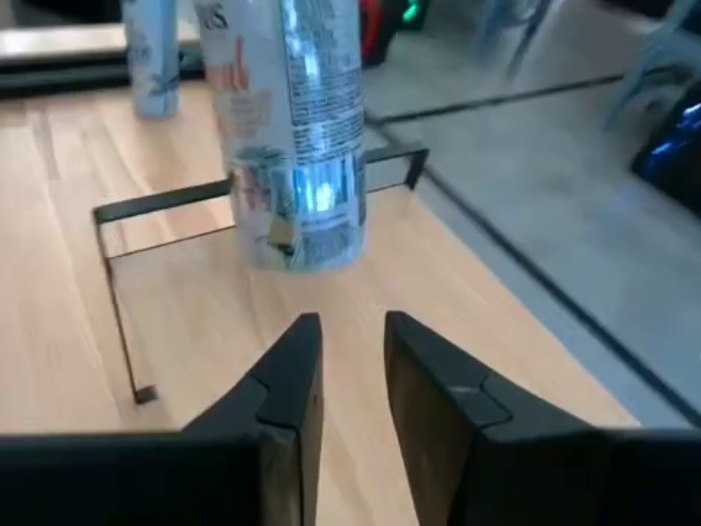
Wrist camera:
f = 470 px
Judging by depth only, is the spot at pixel (x=470, y=60) nearer to the viewer than the spot at pixel (x=449, y=306)? Return a boolean.
false
What depth does the camera see the spot at pixel (x=130, y=183) at?
490mm
Taking 5000mm as the threshold, is the spot at pixel (x=384, y=27) beyond it from the camera? Return a boolean.
false
